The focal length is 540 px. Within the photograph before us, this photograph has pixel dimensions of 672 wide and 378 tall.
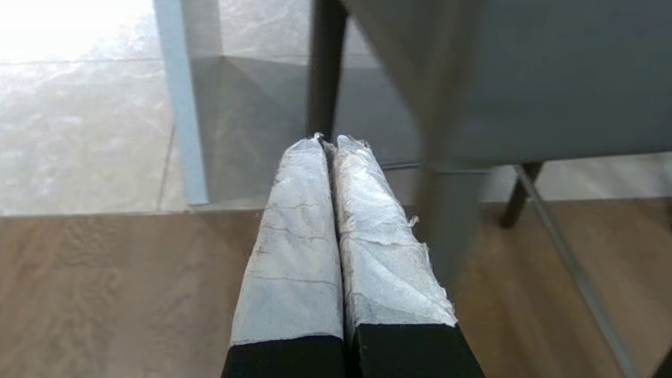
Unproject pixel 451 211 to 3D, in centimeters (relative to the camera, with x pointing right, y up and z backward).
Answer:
(7.8, -1.5, -38.0)

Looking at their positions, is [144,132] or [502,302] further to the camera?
[144,132]

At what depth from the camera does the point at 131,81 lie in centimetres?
138.7

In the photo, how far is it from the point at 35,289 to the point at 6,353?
124 mm

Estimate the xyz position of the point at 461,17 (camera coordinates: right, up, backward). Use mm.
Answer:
(65, 90, -287)

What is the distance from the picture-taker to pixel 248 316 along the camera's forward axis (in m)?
0.086

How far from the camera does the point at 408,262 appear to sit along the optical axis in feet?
0.334

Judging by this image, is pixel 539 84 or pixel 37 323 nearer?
pixel 539 84

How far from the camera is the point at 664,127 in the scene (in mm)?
362

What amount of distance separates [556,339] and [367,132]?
0.603 m

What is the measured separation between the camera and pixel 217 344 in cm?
84.8

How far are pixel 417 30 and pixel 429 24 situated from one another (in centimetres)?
1.5

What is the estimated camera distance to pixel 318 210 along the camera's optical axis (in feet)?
0.372

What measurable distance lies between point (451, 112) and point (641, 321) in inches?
32.22

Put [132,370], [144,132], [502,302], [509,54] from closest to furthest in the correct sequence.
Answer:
[509,54] < [132,370] < [502,302] < [144,132]

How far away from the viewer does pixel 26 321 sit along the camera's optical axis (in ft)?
2.771

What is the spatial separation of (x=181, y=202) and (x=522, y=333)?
2.214 feet

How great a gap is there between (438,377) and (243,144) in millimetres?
1169

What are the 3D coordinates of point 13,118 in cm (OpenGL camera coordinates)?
(-79.6, 17.5, -123.3)

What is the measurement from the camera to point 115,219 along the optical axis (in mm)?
1019

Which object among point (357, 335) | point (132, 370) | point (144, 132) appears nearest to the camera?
point (357, 335)

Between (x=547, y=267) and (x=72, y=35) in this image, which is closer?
(x=547, y=267)

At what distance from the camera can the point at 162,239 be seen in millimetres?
991
